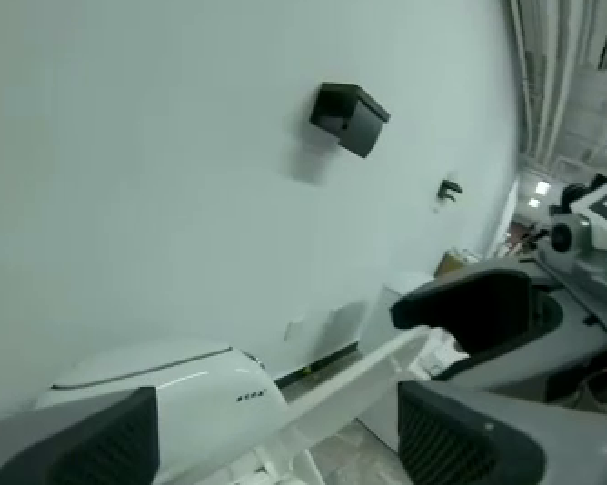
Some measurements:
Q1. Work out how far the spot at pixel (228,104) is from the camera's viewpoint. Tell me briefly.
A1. Measured from the camera, the spot at pixel (228,104) is 0.479 m away.

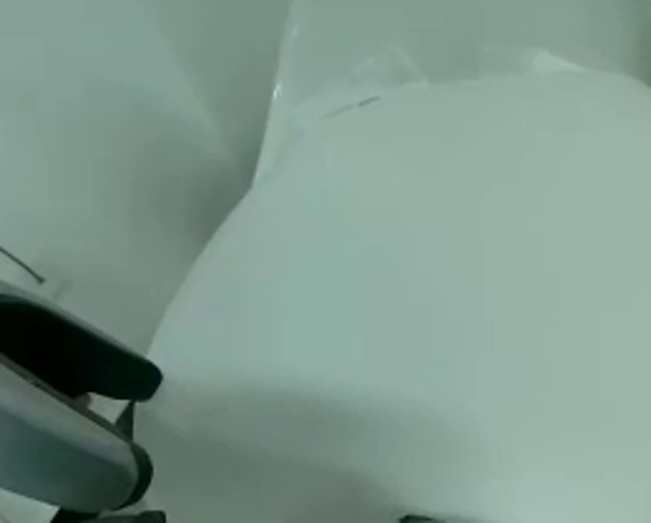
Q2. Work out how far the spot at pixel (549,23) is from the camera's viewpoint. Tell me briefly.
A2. Measured from the camera, the spot at pixel (549,23) is 0.328 m away.

